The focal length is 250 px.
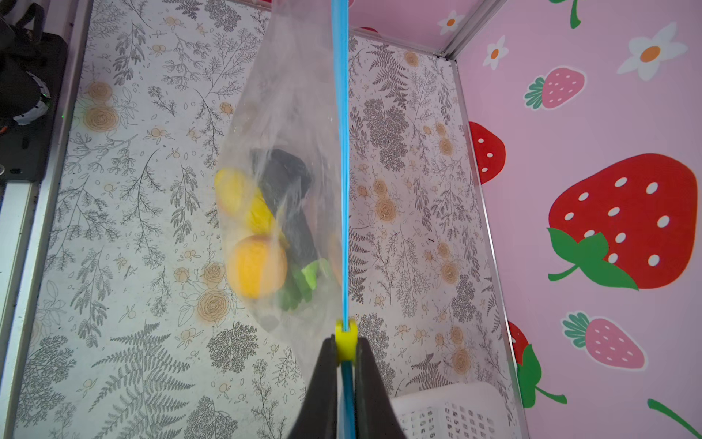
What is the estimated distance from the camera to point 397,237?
462 millimetres

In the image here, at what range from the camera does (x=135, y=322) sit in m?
0.307

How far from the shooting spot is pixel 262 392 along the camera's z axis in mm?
335

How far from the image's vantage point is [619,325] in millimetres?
372

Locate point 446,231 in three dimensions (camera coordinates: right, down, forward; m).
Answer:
(0.203, 0.036, 0.506)

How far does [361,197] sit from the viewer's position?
457mm

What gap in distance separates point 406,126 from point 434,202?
167mm

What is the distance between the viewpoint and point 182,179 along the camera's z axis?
0.362 meters

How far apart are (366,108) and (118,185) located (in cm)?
42.7

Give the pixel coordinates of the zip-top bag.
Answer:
[289,95]

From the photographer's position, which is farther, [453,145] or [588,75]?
[453,145]

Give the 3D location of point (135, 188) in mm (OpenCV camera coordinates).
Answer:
(-293, -31, 340)

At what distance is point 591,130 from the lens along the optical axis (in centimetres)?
40.7

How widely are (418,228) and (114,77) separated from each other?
544mm

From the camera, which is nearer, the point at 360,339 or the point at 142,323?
the point at 360,339

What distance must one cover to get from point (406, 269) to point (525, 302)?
0.264 m

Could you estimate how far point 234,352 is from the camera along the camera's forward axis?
335 millimetres

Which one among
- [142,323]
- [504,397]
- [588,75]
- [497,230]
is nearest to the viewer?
[142,323]
